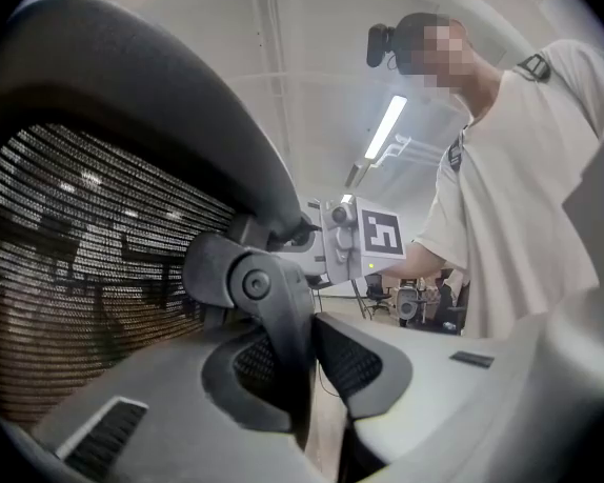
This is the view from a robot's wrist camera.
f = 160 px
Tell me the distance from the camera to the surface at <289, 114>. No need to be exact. roughly 1.9 m
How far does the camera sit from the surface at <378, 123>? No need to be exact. roughly 1.6 m
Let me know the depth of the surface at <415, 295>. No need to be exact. roughly 1.6 m
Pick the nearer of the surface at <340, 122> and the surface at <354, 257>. the surface at <354, 257>
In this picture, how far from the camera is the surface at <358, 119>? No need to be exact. roughly 1.9 m
